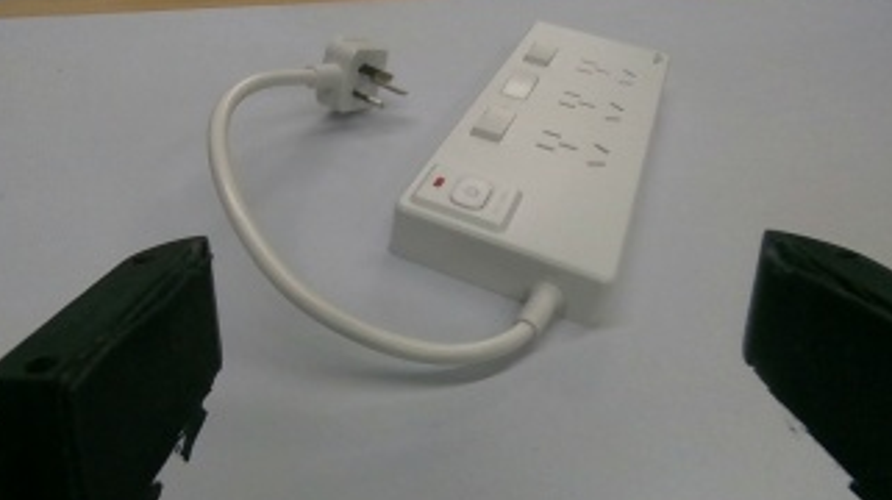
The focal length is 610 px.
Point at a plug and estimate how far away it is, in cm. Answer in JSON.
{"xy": [354, 76], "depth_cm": 30.0}
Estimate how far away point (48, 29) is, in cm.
36.6
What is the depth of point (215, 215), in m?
0.255
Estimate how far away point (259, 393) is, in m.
0.194
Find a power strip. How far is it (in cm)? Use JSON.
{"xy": [518, 204], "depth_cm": 24.1}
